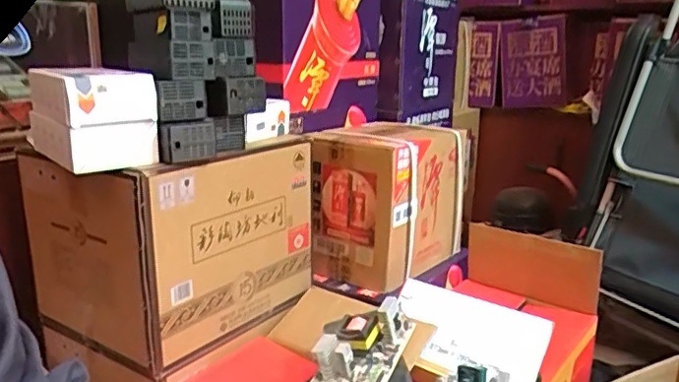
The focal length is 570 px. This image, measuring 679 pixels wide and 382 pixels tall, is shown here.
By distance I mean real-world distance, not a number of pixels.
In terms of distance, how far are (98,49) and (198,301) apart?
0.55 m

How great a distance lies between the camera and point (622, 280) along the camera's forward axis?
49.68 inches

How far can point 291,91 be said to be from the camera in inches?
42.59

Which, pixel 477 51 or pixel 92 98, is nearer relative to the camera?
pixel 92 98

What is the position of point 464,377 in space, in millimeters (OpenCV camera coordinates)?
(179, 266, 812)

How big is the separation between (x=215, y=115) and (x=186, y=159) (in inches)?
3.25

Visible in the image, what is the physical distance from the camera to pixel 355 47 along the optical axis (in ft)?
3.93

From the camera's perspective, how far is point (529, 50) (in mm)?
1549

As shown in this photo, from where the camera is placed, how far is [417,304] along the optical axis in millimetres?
976

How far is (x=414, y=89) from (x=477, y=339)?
2.073 feet

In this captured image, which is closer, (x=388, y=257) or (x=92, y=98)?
(x=92, y=98)

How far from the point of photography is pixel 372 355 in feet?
2.60

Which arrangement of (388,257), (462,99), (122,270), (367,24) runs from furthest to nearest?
(462,99)
(367,24)
(388,257)
(122,270)

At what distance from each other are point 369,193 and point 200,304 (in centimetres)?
36.1

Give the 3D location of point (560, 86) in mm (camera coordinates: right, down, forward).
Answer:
(618, -293, 1593)

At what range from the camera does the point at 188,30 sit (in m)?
0.79

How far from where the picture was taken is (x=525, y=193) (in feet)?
5.42

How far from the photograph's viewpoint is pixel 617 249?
134.1 cm

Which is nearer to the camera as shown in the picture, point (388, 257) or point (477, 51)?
point (388, 257)

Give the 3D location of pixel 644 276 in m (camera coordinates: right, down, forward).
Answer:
(0.668, 0.187, 1.249)

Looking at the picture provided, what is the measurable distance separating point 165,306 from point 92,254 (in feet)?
0.47

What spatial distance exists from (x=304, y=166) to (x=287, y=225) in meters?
0.11

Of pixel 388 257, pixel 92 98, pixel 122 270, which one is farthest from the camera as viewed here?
pixel 388 257
